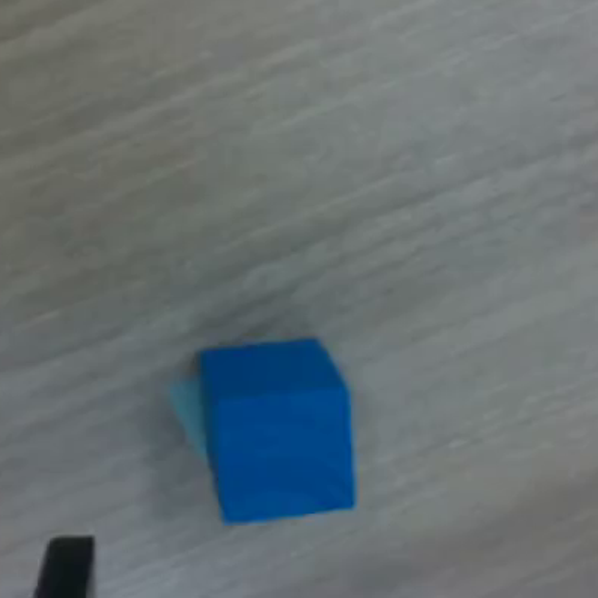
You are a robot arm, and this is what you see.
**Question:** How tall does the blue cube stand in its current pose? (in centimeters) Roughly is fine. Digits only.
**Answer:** 3

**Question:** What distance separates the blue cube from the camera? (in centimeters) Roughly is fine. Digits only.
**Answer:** 17

